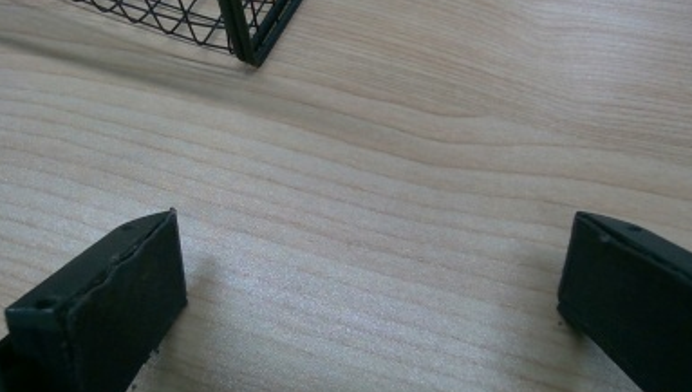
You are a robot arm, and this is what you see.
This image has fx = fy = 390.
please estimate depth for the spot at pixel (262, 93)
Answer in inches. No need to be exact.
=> 5 inches.
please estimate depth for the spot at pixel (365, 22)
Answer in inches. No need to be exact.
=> 6 inches.
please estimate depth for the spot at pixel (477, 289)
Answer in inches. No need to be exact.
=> 4 inches.
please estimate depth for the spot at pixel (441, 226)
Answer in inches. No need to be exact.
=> 4 inches.
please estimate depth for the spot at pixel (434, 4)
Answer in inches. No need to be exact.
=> 6 inches.
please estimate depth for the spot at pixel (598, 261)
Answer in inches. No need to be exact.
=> 3 inches.
